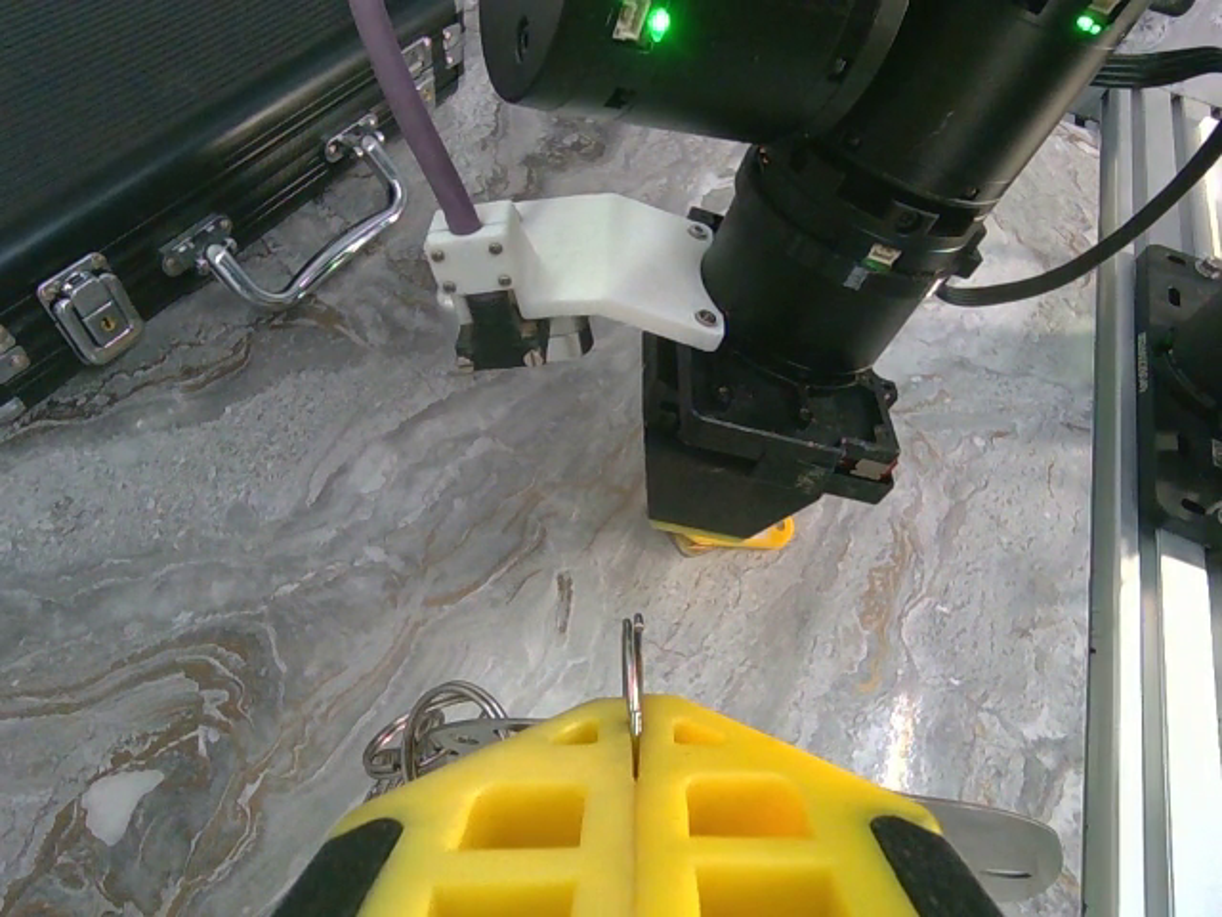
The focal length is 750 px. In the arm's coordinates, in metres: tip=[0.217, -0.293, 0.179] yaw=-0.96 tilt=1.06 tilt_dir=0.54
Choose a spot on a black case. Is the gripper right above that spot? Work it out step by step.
Black case: at (155, 115)
Going straight down, the gripper lands at: (565, 881)
Error right in the image ≈ -0.177 m
Error up in the image ≈ 0.252 m
Image right, in the arm's axes = (cos(yaw), sin(yaw)) = (cos(-0.96), sin(-0.96)) = (0.574, -0.819)
Image up, in the arm's axes = (-sin(yaw), cos(yaw)) = (0.819, 0.574)
Move = error right × image right + error up × image up = -0.177 × (0.574, -0.819) + 0.252 × (0.819, 0.574) = (0.105, 0.290) m
New position = tip + move = (0.217, -0.293) + (0.105, 0.290) = (0.322, -0.003) m
Length of the move = √(0.105² + 0.290²) = 0.308 m
Lined up (within 0.02 m)? 0.308 ≥ 0.02, so no
